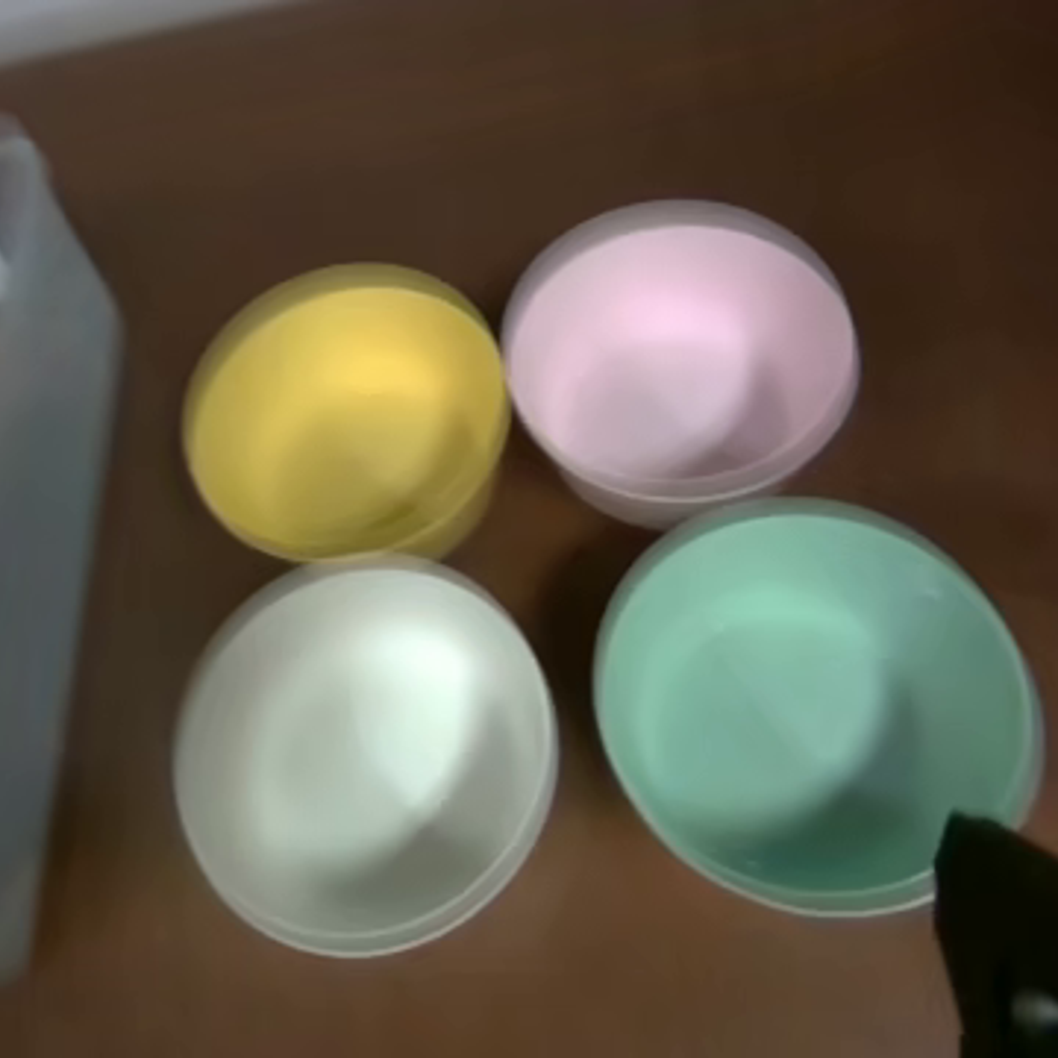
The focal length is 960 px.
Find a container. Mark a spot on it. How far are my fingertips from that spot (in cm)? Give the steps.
Where the fingertips would meet: pixel (430, 875), depth ~ 9.5 cm
Container: pixel (365, 753), depth ~ 33.6 cm
Forward = object depth - fingertip depth = 33.6 - 9.5 = 24.1 cm
Right of the fingertips ~ -2.3 cm
Down from the fingertips ~ 4.6 cm
Total distance = sqrt(forward**2 + right**2 + down**2) = sqrt(24.1**2 + (-2.3)**2 + 4.6**2) = 24.6 cm
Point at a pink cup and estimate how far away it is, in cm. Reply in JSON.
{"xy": [680, 324], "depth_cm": 38.5}
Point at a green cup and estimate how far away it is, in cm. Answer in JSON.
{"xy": [815, 689], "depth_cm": 31.7}
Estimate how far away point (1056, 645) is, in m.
0.310
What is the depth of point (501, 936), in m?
0.304
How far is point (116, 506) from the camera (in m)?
0.406
